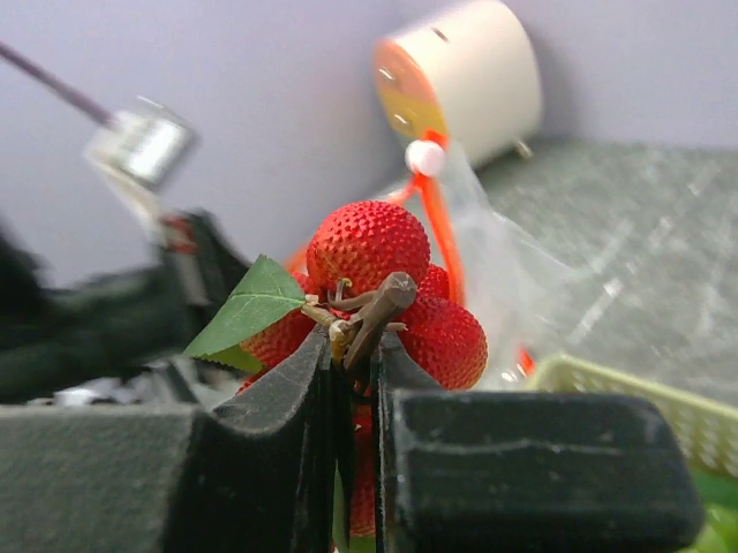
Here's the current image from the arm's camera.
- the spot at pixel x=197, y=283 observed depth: 238mm.
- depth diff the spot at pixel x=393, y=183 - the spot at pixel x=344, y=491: 778mm.
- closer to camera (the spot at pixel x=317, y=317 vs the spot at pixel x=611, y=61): The spot at pixel x=317, y=317.
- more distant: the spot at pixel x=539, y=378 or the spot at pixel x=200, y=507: The spot at pixel x=539, y=378.
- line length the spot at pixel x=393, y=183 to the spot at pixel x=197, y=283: 691mm.
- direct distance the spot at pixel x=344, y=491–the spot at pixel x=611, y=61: 703mm.
